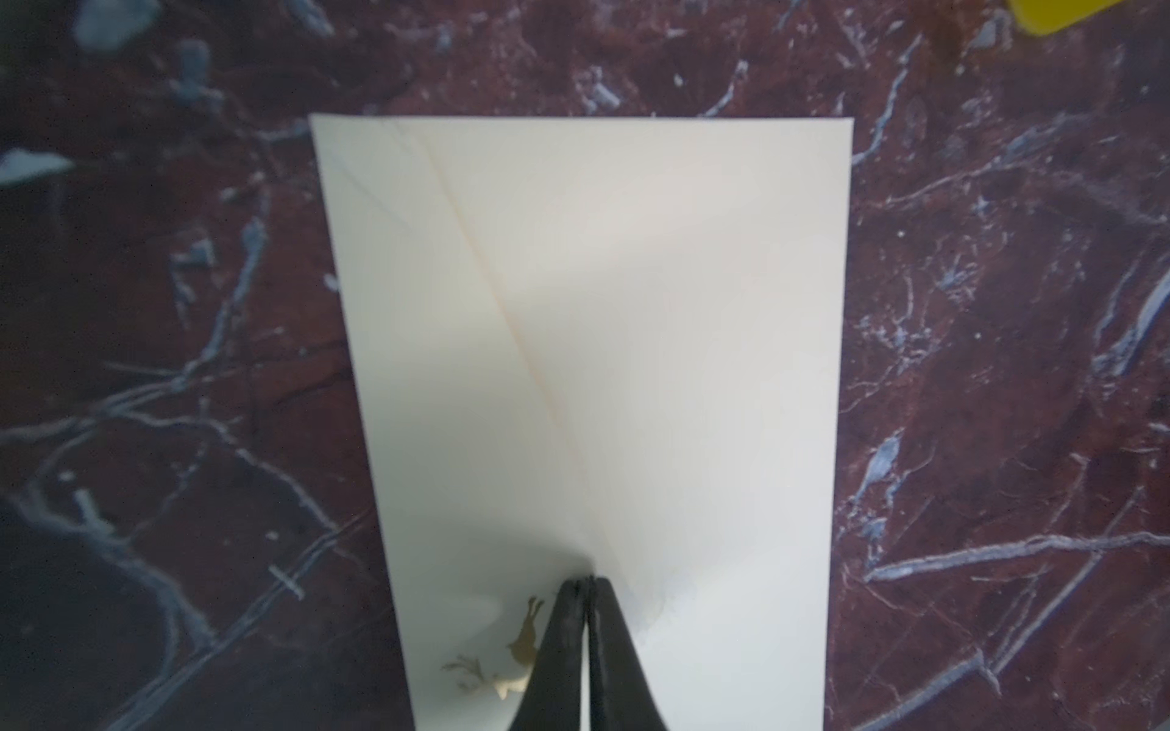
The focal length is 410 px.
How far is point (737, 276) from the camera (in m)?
0.09
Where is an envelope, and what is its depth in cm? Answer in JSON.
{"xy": [591, 278], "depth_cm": 8.6}
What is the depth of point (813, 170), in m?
0.09
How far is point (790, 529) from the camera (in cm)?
10.8
